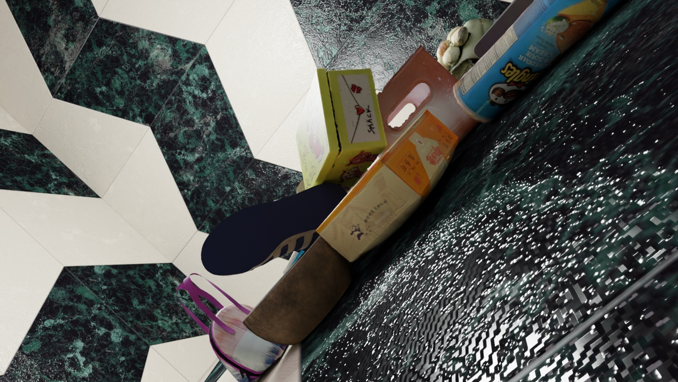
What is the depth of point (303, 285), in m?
0.614
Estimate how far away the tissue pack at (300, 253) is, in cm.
87.1
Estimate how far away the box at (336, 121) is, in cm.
72.2
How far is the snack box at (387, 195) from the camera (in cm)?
64.7
